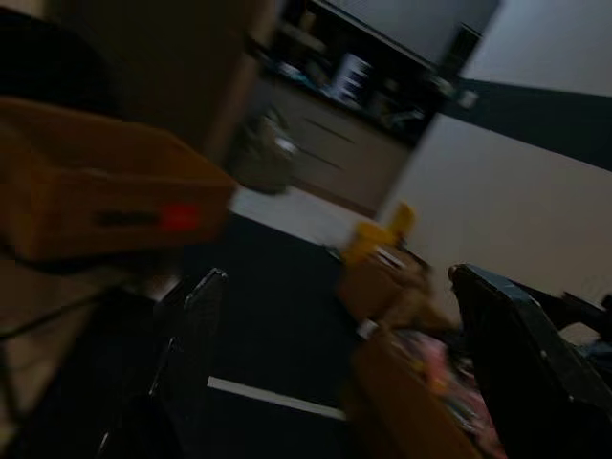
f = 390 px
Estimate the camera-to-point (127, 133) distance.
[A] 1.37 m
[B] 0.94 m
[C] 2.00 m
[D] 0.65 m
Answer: B
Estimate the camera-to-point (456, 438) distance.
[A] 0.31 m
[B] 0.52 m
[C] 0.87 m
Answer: C
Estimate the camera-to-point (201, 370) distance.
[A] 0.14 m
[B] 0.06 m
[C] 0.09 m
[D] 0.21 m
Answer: C
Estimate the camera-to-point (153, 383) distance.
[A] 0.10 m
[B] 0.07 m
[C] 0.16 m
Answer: B
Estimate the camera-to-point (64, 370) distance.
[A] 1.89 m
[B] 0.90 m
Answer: B
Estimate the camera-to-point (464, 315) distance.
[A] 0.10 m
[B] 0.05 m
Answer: A
